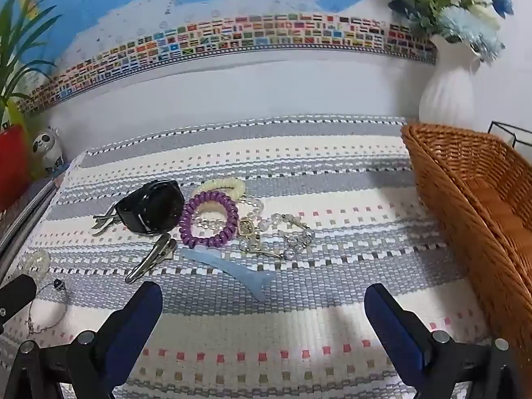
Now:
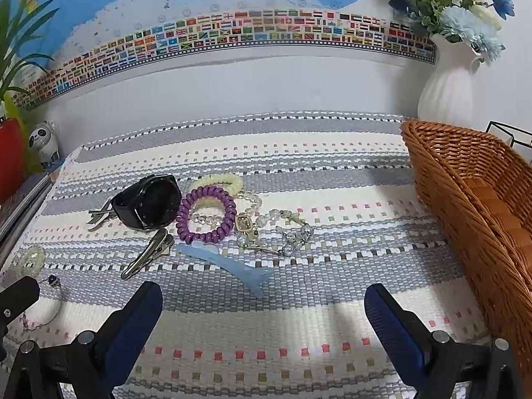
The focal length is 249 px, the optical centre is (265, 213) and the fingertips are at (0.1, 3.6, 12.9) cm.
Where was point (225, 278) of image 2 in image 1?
[227, 282]
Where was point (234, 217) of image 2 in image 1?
[236, 222]
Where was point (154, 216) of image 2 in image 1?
[158, 220]
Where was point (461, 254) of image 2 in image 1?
[462, 255]
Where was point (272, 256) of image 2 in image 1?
[274, 260]
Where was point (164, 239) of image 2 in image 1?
[167, 244]
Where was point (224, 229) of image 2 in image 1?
[226, 233]
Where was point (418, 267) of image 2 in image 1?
[419, 269]
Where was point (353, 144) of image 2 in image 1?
[354, 147]
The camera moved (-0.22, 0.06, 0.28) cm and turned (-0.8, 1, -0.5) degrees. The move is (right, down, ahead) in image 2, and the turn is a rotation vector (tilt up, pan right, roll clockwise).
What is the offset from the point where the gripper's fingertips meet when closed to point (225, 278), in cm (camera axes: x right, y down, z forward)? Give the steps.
Match in image 1: (227, 282)
Lens distortion: small
Without the rotation = (227, 282) rotated by (0.8, -1, 0.5) degrees = (222, 278)
Parallax in x = 222 - 225 = -3 px, too small to triangulate
Depth by eye ≈ 17.3 cm
Right of the camera ≈ -2.9 cm
Down from the camera ≈ 4.7 cm
From the fingertips = (right, down, depth) - fingertips = (-2.9, 4.7, 17.3) - (0.1, 3.6, 12.9) = (-3.0, 1.1, 4.4) cm
Between the fingers? no
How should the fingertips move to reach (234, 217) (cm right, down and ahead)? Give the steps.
Match in image 1: (236, 222)
Lens distortion: small
Without the rotation = (236, 222) rotated by (0.8, -1, 0.5) degrees = (232, 218)
Parallax in x = 232 - 234 = -2 px, too small to triangulate
Depth by eye ≈ 20.3 cm
Right of the camera = (x - centre x) × depth / focal length = (234 - 265) × 20.3 / 249 = -2.5 cm
Down from the camera = (y - centre y) × depth / focal length = (217 - 213) × 20.3 / 249 = 0.3 cm
From the fingertips = (right, down, depth) - fingertips = (-2.5, 0.3, 20.3) - (0.1, 3.6, 12.9) = (-2.6, -3.3, 7.4) cm
Between the fingers? no
